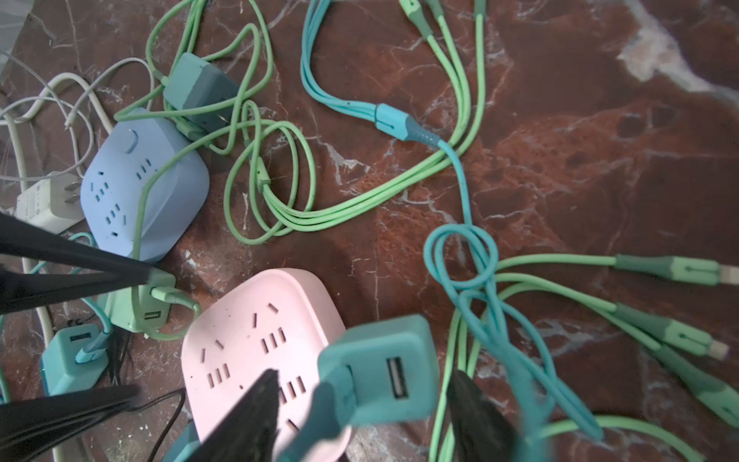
which closer to hand, the blue socket at (139, 184) or the pink socket at (247, 351) = pink socket
